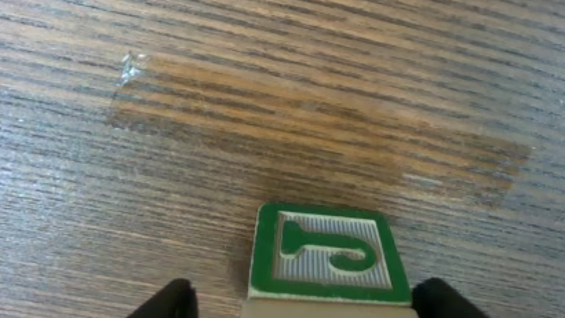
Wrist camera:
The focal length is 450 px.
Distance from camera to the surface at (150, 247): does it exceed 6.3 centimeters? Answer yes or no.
yes
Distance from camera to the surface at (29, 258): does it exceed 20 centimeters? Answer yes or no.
no
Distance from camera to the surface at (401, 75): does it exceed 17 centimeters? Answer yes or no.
no
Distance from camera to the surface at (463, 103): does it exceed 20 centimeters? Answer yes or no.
no
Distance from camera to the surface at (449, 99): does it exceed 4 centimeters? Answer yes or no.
yes
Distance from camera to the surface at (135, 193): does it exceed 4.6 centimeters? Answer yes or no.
yes
